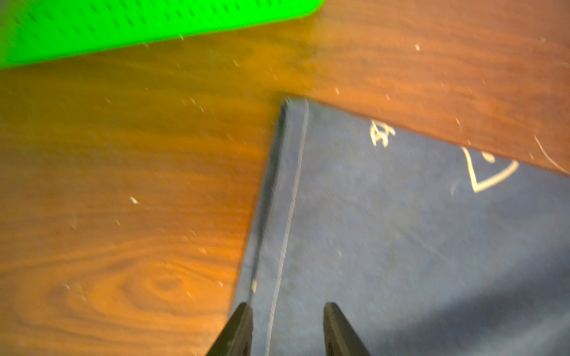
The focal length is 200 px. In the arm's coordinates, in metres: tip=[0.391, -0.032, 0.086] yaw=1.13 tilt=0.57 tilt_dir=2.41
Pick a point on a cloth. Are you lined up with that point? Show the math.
Cloth: pixel (402, 225)
Where the gripper would land: (269, 255)
Gap right in the image ~ 0.118 m
Gap up in the image ~ 0.019 m
Image right, in the arm's axes = (cos(yaw), sin(yaw)) = (cos(1.13), sin(1.13)) = (0.427, 0.904)
Image up, in the arm's axes = (-sin(yaw), cos(yaw)) = (-0.904, 0.427)
Move = gap right * image right + gap up * image up = 0.118 * (0.427, 0.904) + 0.019 * (-0.904, 0.427) = (0.033, 0.115) m
Target = tip + move = (0.391, -0.032) + (0.033, 0.115) = (0.424, 0.083) m
Length of the move = sqrt(0.033**2 + 0.115**2) = 0.120 m
Lined up (within 0.02 m)? 0.120 >= 0.02, so no
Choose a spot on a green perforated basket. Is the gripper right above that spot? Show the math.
Green perforated basket: pixel (64, 30)
Where the gripper would land: (269, 255)
Gap right in the image ~ -0.136 m
Gap up in the image ~ 0.145 m
Image right, in the arm's axes = (cos(yaw), sin(yaw)) = (cos(1.13), sin(1.13)) = (0.427, 0.904)
Image up, in the arm's axes = (-sin(yaw), cos(yaw)) = (-0.904, 0.427)
Move = gap right * image right + gap up * image up = -0.136 * (0.427, 0.904) + 0.145 * (-0.904, 0.427) = (-0.189, -0.061) m
Target = tip + move = (0.391, -0.032) + (-0.189, -0.061) = (0.202, -0.093) m
Length of the move = sqrt((-0.189)**2 + (-0.061)**2) = 0.199 m
Lined up (within 0.02 m)? 0.199 >= 0.02, so no
